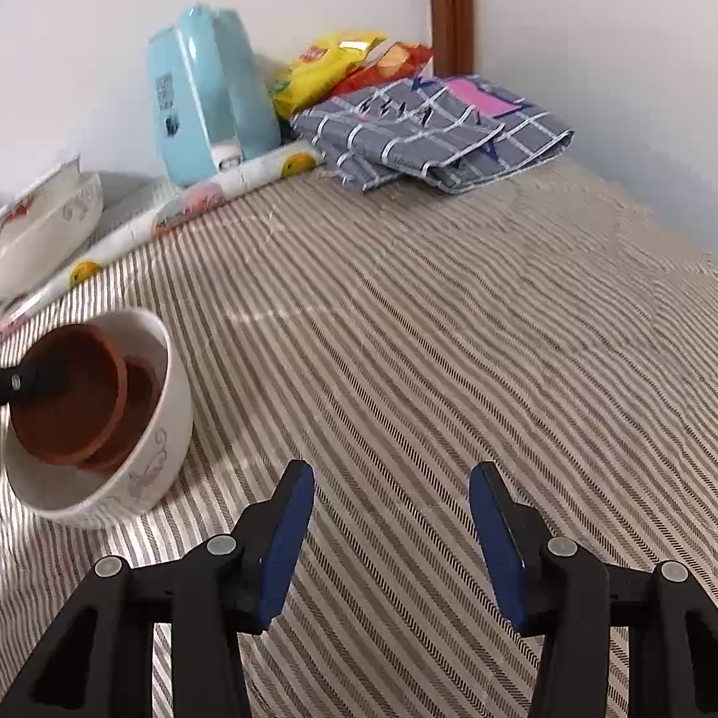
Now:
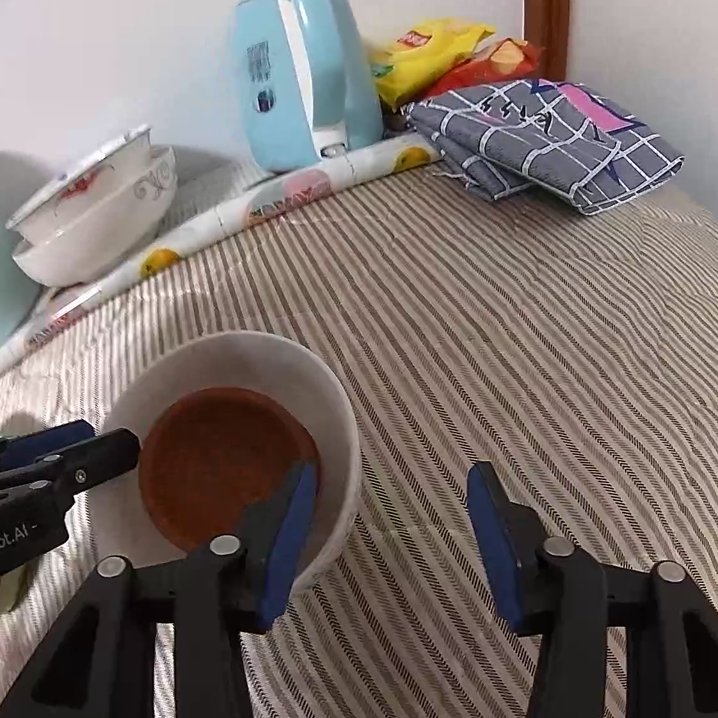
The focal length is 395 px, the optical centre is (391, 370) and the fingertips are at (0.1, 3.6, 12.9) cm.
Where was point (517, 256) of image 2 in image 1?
[375, 235]
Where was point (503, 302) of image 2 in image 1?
[352, 276]
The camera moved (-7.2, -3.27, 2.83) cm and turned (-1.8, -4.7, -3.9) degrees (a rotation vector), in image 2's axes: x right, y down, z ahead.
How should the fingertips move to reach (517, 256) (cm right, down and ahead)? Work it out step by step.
Match in image 1: (375, 235)
Lens distortion: too large to triangulate
Estimated depth ≈ 26.8 cm
Right of the camera ≈ 9.1 cm
Down from the camera ≈ -8.3 cm
From the fingertips = (right, down, depth) - fingertips = (9.1, -8.3, 26.8) - (0.1, 3.6, 12.9) = (9.0, -11.9, 13.9) cm
Would the fingertips close on that exact spot? no
